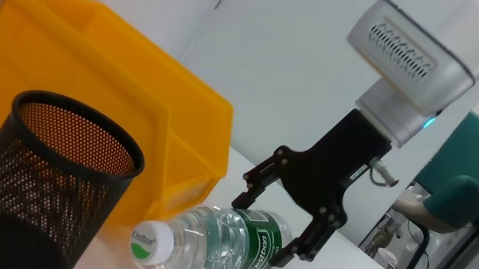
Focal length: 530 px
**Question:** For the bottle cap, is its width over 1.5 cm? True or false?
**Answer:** True

